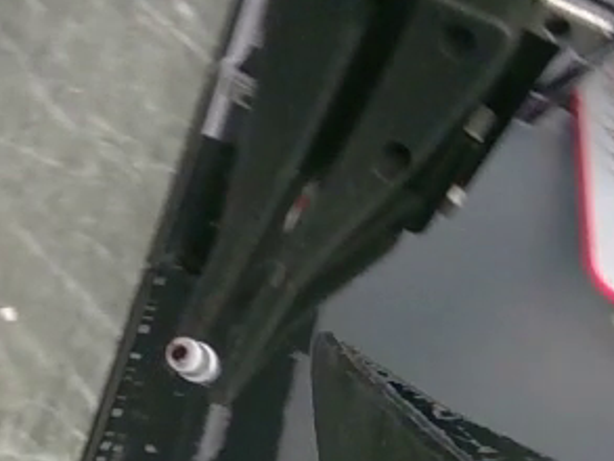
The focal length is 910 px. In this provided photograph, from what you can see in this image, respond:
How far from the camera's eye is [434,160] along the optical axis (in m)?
0.247

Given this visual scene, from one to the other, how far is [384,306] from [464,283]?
94mm

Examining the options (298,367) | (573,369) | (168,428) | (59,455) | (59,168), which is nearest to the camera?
(59,455)

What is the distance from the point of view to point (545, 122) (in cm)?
95.5

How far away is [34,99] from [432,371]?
358mm

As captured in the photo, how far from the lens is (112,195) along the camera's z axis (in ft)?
2.016

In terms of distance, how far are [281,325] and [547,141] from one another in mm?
742

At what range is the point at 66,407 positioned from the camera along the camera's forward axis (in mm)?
526

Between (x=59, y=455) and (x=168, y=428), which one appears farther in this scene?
(x=168, y=428)

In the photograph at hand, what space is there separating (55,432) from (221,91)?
31.5cm

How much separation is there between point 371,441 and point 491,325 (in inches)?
26.56

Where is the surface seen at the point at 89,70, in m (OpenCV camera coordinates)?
(-0.160, -0.118, 0.651)

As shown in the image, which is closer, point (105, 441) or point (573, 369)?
point (105, 441)

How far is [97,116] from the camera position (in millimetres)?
637

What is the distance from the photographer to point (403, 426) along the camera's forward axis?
0.107 m

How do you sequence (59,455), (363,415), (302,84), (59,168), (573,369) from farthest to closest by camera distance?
1. (573,369)
2. (59,168)
3. (59,455)
4. (302,84)
5. (363,415)

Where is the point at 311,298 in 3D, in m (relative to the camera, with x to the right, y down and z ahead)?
(0.000, 0.018, 0.249)

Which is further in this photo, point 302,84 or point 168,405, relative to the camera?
point 168,405

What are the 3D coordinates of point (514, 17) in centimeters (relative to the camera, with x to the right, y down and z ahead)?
(4.1, -4.4, 20.0)

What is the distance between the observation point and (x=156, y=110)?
2.204ft

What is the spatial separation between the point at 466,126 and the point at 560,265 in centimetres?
64.5

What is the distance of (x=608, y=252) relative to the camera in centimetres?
86.9

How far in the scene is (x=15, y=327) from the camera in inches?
20.82
